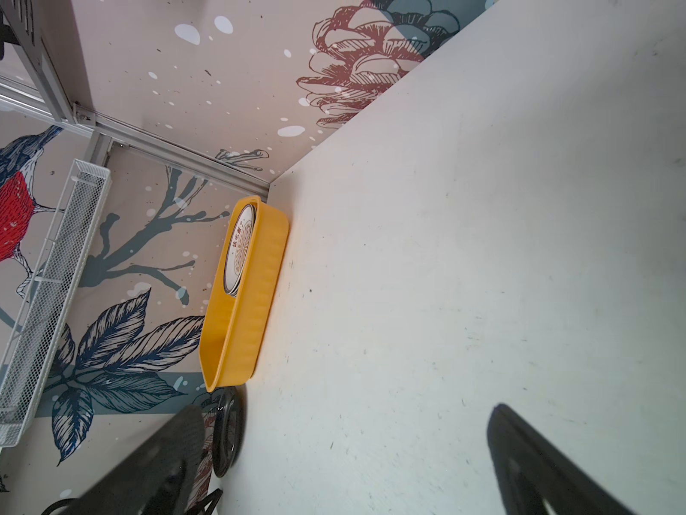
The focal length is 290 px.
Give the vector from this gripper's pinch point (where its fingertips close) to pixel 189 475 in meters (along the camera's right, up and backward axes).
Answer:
(-0.046, -0.012, 0.007)

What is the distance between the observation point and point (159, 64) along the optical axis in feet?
1.480

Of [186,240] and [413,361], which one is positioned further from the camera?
[186,240]

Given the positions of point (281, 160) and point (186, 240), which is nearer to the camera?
point (281, 160)

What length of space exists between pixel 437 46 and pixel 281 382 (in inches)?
18.72

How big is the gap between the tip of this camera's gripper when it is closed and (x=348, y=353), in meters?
0.244

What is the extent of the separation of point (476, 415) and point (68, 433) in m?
0.767

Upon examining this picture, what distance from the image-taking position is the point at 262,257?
52.6 cm

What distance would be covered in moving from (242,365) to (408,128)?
1.510 feet

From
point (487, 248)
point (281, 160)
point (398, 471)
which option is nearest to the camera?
point (487, 248)

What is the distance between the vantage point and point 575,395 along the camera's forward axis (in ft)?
0.520

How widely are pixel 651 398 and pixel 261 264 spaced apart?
1.613 feet

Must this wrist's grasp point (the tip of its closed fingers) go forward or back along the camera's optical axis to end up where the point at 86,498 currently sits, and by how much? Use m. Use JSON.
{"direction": "back", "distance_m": 0.033}

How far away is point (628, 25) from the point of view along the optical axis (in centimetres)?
17.3

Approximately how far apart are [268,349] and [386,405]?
0.313 meters

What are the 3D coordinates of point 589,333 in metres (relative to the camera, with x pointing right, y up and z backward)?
(0.137, -0.039, -0.159)

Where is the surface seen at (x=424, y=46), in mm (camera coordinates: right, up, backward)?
(96, 233, -336)

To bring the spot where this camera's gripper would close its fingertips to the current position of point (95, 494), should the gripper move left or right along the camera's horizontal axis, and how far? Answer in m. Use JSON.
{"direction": "left", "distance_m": 0.052}

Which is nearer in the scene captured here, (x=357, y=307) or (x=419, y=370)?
(x=419, y=370)

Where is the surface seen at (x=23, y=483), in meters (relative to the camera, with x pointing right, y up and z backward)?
(-0.587, -0.387, -0.541)

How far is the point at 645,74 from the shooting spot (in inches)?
6.33

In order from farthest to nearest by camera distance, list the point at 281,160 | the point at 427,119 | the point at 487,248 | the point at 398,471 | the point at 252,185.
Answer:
the point at 252,185, the point at 281,160, the point at 427,119, the point at 398,471, the point at 487,248

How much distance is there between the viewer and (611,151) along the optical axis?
0.167 meters

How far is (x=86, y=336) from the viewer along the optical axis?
0.598 meters

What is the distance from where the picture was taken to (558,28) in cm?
20.9

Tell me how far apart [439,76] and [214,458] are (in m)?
0.721

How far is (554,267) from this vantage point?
7.06 inches
